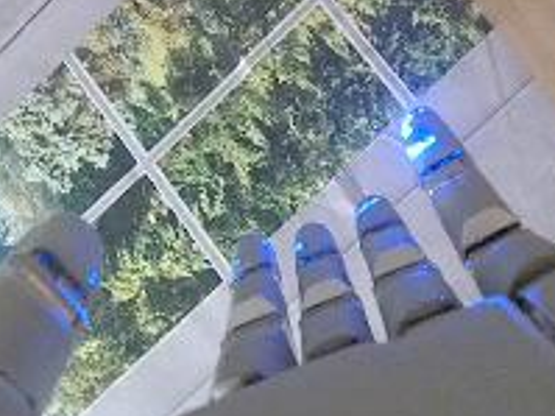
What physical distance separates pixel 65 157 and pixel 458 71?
33.4 centimetres

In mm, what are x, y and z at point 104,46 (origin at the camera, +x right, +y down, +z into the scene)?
(-146, -128, 542)

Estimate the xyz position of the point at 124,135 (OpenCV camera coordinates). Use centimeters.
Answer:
(-12.7, -5.7, 53.5)

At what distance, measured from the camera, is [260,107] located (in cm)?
51.2

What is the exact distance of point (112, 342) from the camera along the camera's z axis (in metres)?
0.528

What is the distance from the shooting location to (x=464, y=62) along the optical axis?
18.98 inches

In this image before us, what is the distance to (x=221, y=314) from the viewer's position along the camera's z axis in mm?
509

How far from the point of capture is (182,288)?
0.518 m

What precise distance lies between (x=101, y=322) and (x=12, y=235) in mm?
106

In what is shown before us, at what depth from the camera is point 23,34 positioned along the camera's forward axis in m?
0.559

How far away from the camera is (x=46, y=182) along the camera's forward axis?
548 millimetres

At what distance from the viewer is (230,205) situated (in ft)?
1.685

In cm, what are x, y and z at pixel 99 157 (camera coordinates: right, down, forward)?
(-14.9, -4.0, 53.9)

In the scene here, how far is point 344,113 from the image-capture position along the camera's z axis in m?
0.498
